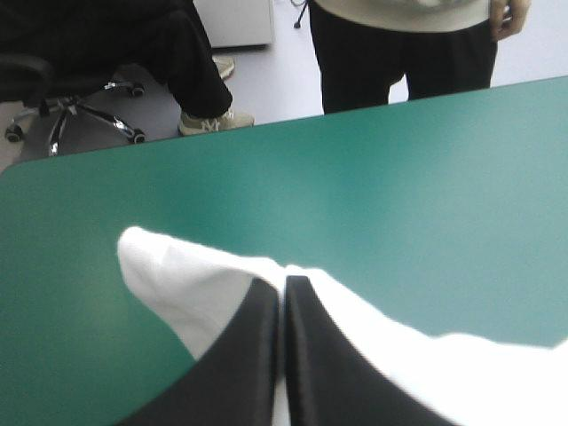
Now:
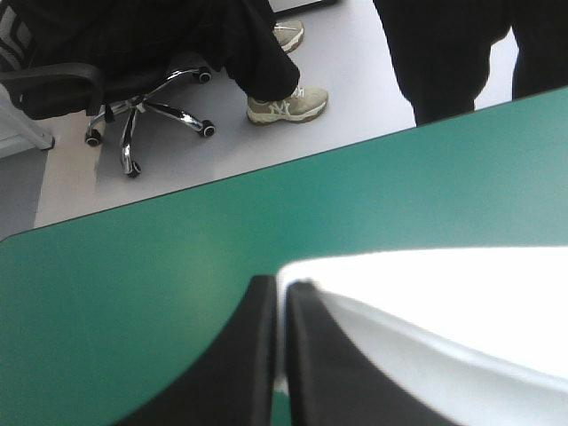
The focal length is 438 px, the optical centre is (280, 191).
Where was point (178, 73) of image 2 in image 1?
[113, 85]
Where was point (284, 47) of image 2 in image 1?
[219, 74]
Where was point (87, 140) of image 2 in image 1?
[7, 135]
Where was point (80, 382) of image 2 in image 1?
[103, 256]
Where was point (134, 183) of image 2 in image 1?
hidden
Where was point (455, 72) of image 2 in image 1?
[364, 99]
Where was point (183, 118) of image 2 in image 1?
[116, 124]
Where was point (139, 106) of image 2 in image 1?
[72, 107]
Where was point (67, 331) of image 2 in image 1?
[88, 225]
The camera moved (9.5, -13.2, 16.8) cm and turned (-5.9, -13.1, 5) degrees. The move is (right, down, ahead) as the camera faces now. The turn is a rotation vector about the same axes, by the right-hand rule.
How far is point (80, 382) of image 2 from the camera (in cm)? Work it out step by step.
Match in image 1: (103, 256)
Lens distortion: small
Without the rotation = (103, 256) rotated by (5.9, 13.1, -5) degrees = (216, 218)
Shift in y = 218 - 382 = -164 px
Pixels from centre = 218 - 191 = 27 px
Depth = (focal length * move down - pixels from centre * move ahead) / shift = (438 * (-13.2) - 27 * 16.8) / (-164) = (-5781.6 - 453.6) / (-164) = -6235.2 / (-164) = 38.0 cm
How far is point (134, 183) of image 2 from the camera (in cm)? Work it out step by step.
Match in image 1: hidden, so can't triangulate
Estimated depth ≈ 164.6 cm
